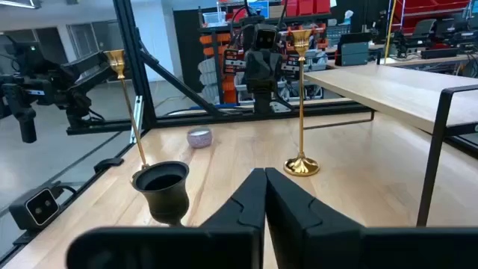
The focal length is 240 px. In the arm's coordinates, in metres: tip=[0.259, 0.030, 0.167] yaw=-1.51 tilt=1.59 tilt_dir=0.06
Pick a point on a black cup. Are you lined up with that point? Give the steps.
Black cup: pixel (160, 180)
Where the gripper would land, going straight down: below the image
Offset right in the image ≈ -0.061 m
Offset up in the image ≈ 0.031 m
Image right, in the arm's axes = (cos(yaw), sin(yaw)) = (cos(-1.51), sin(-1.51)) = (0.061, -0.998)
Image up, in the arm's axes = (-sin(yaw), cos(yaw)) = (0.998, 0.061)
Move = offset right × image right + offset up × image up = -0.061 × (0.061, -0.998) + 0.031 × (0.998, 0.061) = (0.027, 0.063) m
New position = tip + move = (0.259, 0.030) + (0.027, 0.063) = (0.286, 0.093) m
Distance to move = √(0.027² + 0.063²) = 0.069 m
Lined up (within 0.02 m)? 0.069 ≥ 0.02, so no
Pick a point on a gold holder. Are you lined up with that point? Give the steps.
Gold holder: pixel (301, 167)
Where the gripper would land, going straight down: below the image
Offset right in the image ≈ 0.085 m
Offset up in the image ≈ 0.302 m
Image right, in the arm's axes = (cos(yaw), sin(yaw)) = (cos(-1.51), sin(-1.51)) = (0.061, -0.998)
Image up, in the arm's axes = (-sin(yaw), cos(yaw)) = (0.998, 0.061)
Move = offset right × image right + offset up × image up = 0.085 × (0.061, -0.998) + 0.302 × (0.998, 0.061) = (0.307, -0.066) m
New position = tip + move = (0.259, 0.030) + (0.307, -0.066) = (0.566, -0.036) m
Distance to move = √(0.307² + (-0.066)²) = 0.314 m
Lined up (within 0.02 m)? 0.314 ≥ 0.02, so no
